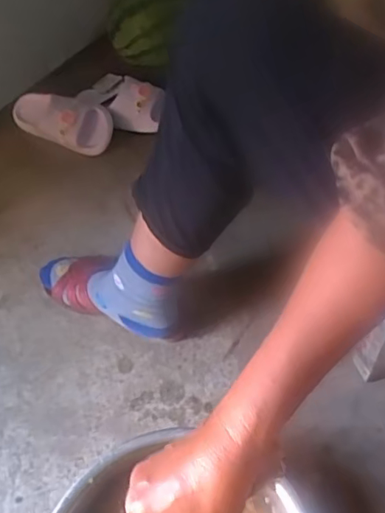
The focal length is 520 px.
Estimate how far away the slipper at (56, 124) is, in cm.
95.6
